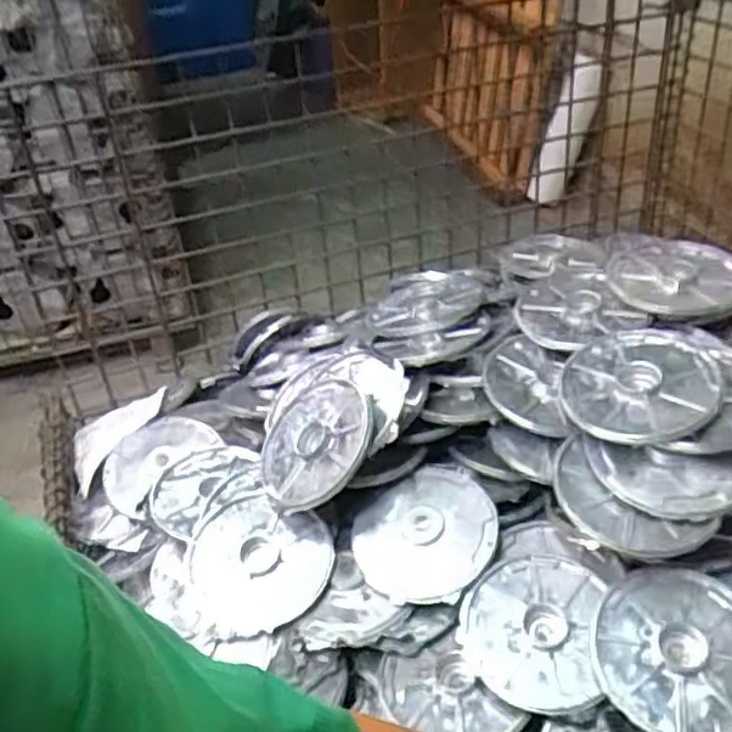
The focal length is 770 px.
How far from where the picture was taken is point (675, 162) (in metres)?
1.314

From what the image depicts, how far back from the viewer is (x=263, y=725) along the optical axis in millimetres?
312

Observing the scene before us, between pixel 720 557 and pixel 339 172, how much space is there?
669 millimetres

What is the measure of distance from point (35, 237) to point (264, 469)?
1.112 meters

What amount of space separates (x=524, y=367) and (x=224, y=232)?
0.508 metres

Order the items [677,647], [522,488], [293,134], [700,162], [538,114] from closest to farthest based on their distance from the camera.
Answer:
[677,647] → [522,488] → [293,134] → [538,114] → [700,162]

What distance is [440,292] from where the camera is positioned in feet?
2.983

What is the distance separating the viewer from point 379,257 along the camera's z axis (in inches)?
43.68

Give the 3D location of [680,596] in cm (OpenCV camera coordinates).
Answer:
(26.8, 19.7, 65.3)

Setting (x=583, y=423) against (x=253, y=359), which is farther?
(x=253, y=359)

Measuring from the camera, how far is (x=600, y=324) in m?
0.799

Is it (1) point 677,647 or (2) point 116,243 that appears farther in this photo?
(2) point 116,243

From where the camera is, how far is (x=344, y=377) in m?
0.812

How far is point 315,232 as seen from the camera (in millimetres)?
1110

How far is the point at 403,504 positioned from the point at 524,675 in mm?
192

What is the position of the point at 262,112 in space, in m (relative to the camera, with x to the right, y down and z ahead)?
(-0.138, -0.336, 1.014)

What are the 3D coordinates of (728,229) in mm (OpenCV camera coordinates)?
(585, -220, 1233)

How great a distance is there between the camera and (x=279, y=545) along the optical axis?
0.751 m

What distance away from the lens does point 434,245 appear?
130.6cm

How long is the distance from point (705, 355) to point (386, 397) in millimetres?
306

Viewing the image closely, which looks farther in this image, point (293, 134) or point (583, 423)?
point (293, 134)

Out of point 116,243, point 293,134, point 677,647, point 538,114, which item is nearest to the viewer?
point 677,647

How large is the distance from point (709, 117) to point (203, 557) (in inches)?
39.49
